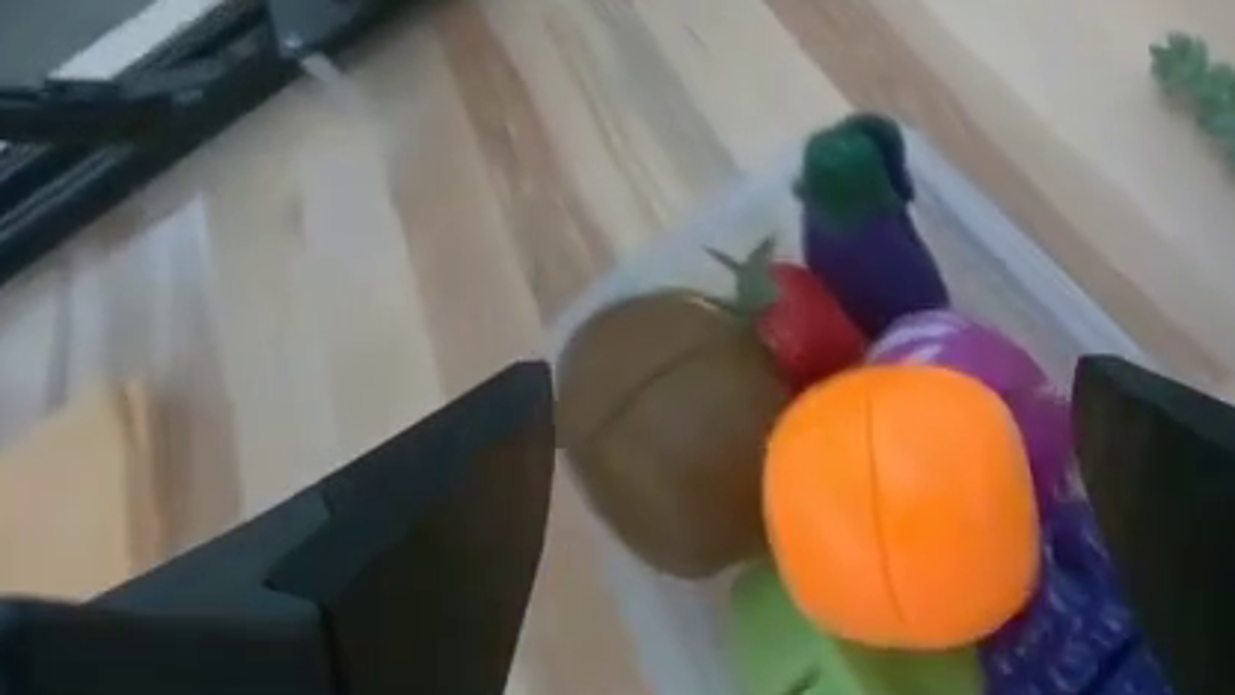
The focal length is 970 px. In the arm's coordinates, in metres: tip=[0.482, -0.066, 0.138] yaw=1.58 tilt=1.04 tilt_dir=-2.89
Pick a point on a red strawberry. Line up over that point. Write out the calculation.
Red strawberry: pixel (785, 298)
Going straight down, the gripper lands at: (942, 565)
Gap right in the image ≈ -0.035 m
Gap up in the image ≈ 0.076 m
Image right, in the arm's axes = (cos(yaw), sin(yaw)) = (cos(1.58), sin(1.58)) = (-0.009, 1.000)
Image up, in the arm's axes = (-sin(yaw), cos(yaw)) = (-1.000, -0.009)
Move = gap right × image right + gap up × image up = -0.035 × (-0.009, 1.000) + 0.076 × (-1.000, -0.009) = (-0.076, -0.036) m
Target = tip + move = (0.482, -0.066) + (-0.076, -0.036) = (0.406, -0.102) m
Distance to move = √((-0.076)² + (-0.036)²) = 0.084 m
Lined up before the move (within 0.02 m)? 0.084 ≥ 0.02, so no
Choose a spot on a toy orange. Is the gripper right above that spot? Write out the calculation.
Toy orange: pixel (895, 476)
Going straight down, the gripper lands at: (942, 565)
Gap right in the image ≈ -0.006 m
Gap up in the image ≈ 0.015 m
Image right, in the arm's axes = (cos(yaw), sin(yaw)) = (cos(1.58), sin(1.58)) = (-0.009, 1.000)
Image up, in the arm's axes = (-sin(yaw), cos(yaw)) = (-1.000, -0.009)
Move = gap right × image right + gap up × image up = -0.006 × (-0.009, 1.000) + 0.015 × (-1.000, -0.009) = (-0.015, -0.006) m
Target = tip + move = (0.482, -0.066) + (-0.015, -0.006) = (0.467, -0.072) m
Distance to move = √((-0.015)² + (-0.006)²) = 0.016 m
Lined up (within 0.02 m)? 0.016 < 0.02, so yes
